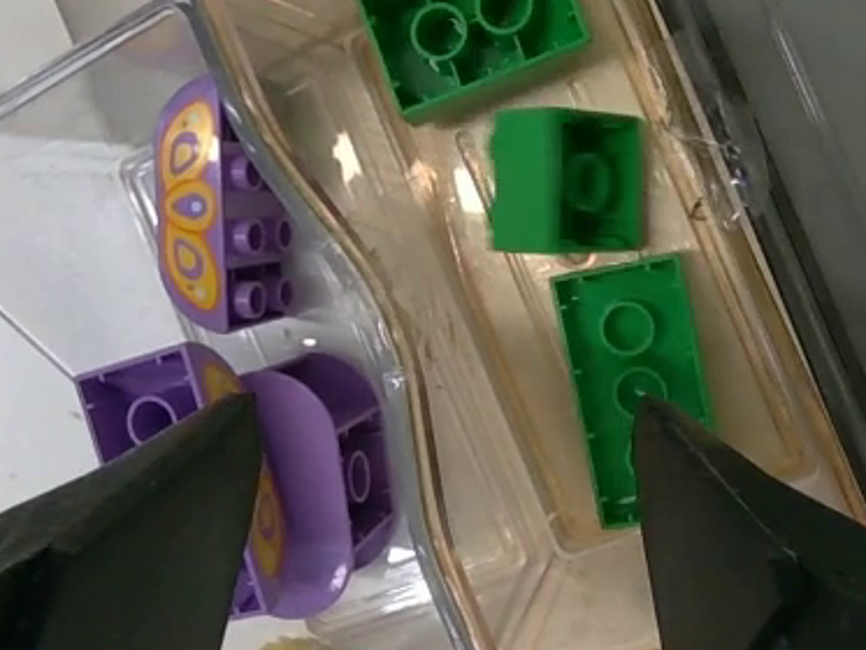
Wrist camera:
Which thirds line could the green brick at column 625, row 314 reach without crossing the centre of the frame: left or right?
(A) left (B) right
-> (B) right
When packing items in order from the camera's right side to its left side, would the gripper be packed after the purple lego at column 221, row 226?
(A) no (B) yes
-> (A) no
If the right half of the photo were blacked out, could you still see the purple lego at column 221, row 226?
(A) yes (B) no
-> (A) yes
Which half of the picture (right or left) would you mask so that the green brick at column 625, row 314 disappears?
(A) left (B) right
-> (B) right
